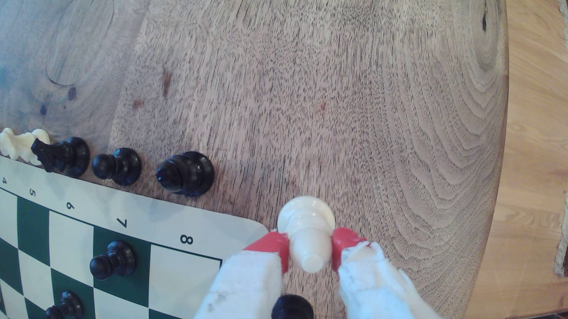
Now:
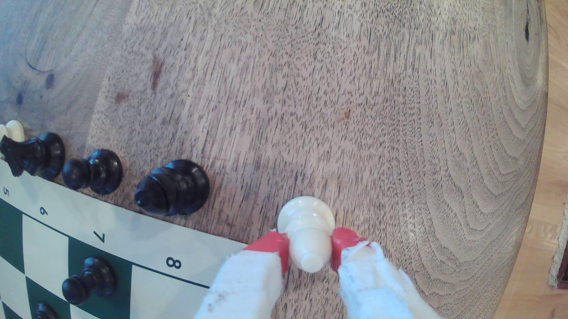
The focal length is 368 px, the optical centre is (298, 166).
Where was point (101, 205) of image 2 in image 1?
[124, 194]
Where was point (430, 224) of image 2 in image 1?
[402, 195]
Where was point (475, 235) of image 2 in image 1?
[445, 204]
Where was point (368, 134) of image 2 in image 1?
[341, 121]
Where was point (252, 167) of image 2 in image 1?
[248, 154]
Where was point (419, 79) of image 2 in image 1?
[382, 73]
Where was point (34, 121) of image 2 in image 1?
[59, 128]
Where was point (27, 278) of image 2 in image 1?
[53, 270]
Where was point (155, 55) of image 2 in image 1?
[164, 68]
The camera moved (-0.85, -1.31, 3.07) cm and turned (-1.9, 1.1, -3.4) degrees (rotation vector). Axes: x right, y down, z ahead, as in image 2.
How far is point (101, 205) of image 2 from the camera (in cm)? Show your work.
Match in image 1: (124, 194)
Lens distortion: too large to triangulate
Depth ≈ 13.4 cm
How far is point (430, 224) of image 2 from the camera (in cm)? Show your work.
Match in image 1: (402, 195)
Lens distortion: too large to triangulate
Depth ≈ 14.0 cm
